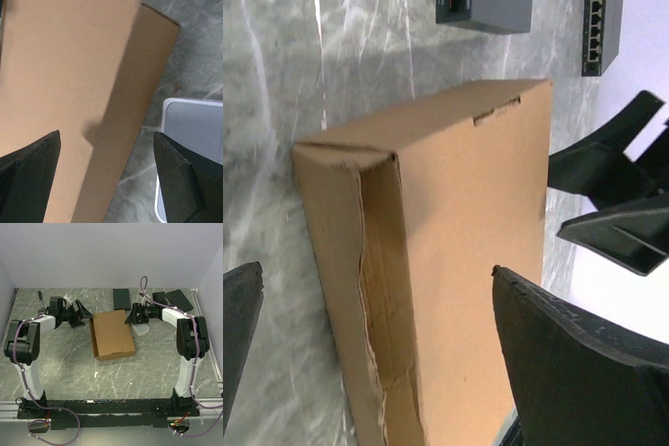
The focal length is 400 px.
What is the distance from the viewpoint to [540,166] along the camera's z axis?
291mm

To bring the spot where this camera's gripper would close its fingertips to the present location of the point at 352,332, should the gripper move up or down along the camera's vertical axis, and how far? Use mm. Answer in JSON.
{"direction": "down", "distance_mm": 38}

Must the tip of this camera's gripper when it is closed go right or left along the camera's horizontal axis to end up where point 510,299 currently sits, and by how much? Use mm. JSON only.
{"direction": "right", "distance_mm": 46}

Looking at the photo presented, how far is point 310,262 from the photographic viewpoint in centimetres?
20.1

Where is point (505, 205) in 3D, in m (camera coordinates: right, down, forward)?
(0.035, -0.010, 0.251)

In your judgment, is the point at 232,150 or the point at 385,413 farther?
the point at 385,413

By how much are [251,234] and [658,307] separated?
78.1cm

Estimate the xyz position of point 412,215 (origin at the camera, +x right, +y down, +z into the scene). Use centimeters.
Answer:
(-1.4, -0.3, 16.9)

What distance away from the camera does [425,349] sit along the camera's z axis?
0.197 meters

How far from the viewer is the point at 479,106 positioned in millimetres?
220

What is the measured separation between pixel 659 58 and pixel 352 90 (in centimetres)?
64.1

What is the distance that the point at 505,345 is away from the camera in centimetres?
13.1

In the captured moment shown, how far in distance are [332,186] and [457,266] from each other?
81 mm

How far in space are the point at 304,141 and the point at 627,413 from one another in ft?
0.528

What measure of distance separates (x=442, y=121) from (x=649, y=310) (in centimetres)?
72.7

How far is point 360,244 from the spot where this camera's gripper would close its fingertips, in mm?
22

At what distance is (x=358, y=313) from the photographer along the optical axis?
7.44 inches

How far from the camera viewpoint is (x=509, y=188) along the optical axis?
252 millimetres

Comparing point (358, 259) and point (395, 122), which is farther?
point (395, 122)

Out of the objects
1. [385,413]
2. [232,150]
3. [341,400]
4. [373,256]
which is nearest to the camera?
[232,150]

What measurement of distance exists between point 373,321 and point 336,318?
0.099 ft

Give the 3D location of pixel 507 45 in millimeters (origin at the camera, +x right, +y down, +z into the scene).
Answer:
(52, -153, 357)

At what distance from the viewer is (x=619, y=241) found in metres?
0.319

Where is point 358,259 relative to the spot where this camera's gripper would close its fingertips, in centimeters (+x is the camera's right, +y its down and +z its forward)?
(-1.2, -0.3, 2.2)

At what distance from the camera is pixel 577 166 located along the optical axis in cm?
36.3

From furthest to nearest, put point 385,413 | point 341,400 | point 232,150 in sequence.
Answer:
point 341,400 → point 385,413 → point 232,150

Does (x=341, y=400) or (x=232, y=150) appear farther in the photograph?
(x=341, y=400)
